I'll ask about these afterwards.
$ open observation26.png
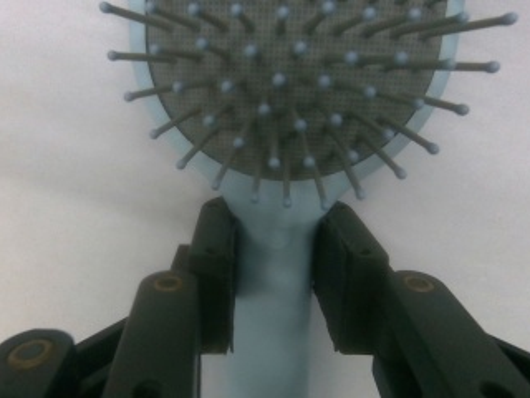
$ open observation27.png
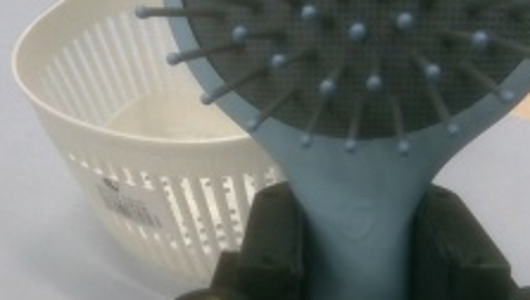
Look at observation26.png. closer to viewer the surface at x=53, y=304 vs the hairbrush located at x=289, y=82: the hairbrush located at x=289, y=82
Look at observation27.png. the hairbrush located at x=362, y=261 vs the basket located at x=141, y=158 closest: the hairbrush
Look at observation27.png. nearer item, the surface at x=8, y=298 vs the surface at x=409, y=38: the surface at x=409, y=38
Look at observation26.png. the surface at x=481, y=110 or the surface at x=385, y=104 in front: the surface at x=385, y=104
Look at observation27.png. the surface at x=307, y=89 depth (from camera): 8 centimeters
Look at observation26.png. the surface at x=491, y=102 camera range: 10 centimeters
